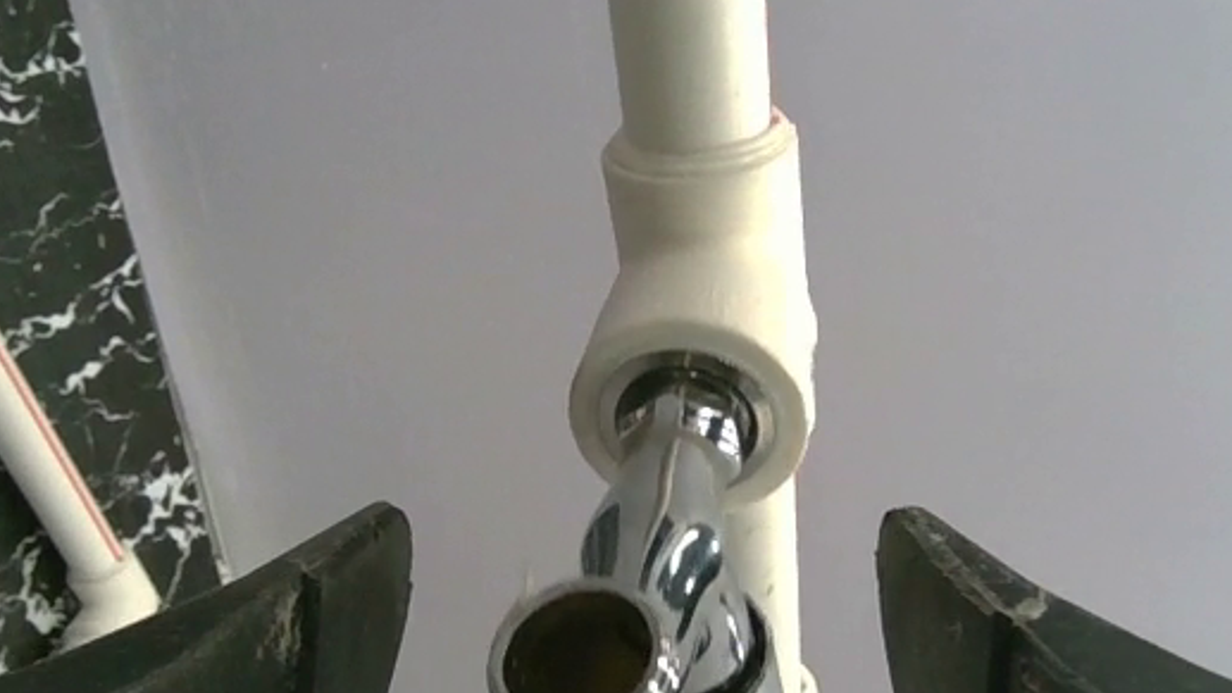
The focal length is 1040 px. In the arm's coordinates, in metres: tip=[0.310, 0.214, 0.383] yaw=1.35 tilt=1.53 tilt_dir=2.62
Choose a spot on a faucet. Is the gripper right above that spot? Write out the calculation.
Faucet: pixel (630, 656)
Going straight down, the gripper lands at: (638, 520)
Error right in the image ≈ -0.037 m
Error up in the image ≈ -0.026 m
Image right, in the arm's axes = (cos(yaw), sin(yaw)) = (cos(1.35), sin(1.35)) = (0.219, 0.976)
Image up, in the arm's axes = (-sin(yaw), cos(yaw)) = (-0.976, 0.219)
Move = error right × image right + error up × image up = -0.037 × (0.219, 0.976) + (-0.026) × (-0.976, 0.219) = (0.017, -0.042) m
Target = tip + move = (0.310, 0.214) + (0.017, -0.042) = (0.327, 0.172) m
Distance to move = √(0.017² + (-0.042)²) = 0.045 m
Lined up (within 0.02 m)? 0.045 ≥ 0.02, so no
